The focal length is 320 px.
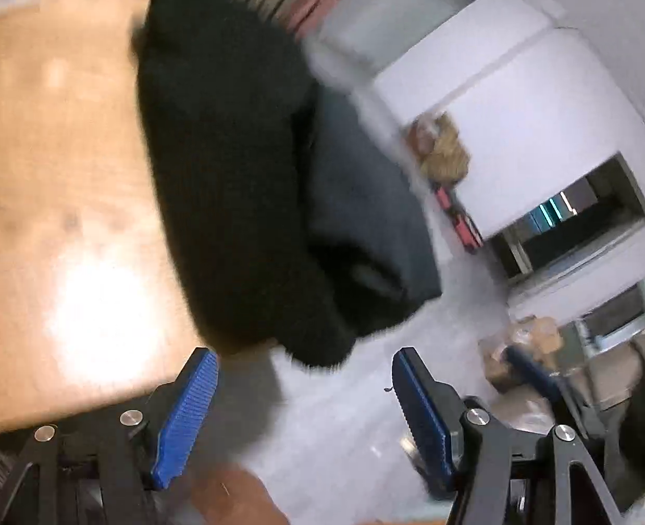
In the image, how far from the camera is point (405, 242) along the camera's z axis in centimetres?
26.7

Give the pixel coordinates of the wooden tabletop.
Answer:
(11, 183)

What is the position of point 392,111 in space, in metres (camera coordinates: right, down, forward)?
(0.954, -2.004, 3.860)

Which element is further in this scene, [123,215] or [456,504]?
[123,215]

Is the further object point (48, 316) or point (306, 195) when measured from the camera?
point (306, 195)

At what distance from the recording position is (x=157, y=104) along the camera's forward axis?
0.230 metres

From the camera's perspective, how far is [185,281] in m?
0.205

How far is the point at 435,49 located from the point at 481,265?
2.913 metres

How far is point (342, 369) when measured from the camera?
2.812ft

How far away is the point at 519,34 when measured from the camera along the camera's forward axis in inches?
101.80

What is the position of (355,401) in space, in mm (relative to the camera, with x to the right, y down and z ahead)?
(95, 384, 824)

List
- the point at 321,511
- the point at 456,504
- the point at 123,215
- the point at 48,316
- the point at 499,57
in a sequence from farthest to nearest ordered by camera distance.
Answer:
the point at 499,57 > the point at 321,511 > the point at 123,215 > the point at 48,316 > the point at 456,504

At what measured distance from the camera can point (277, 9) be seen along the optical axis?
226.4 cm

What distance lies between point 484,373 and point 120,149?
6.888 ft

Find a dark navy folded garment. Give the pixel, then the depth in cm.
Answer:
[366, 204], 22.6 cm

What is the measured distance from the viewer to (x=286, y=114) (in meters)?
0.252

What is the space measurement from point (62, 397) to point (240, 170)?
7.30 inches

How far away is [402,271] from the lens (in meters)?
0.251

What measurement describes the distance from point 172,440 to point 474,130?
4.100m
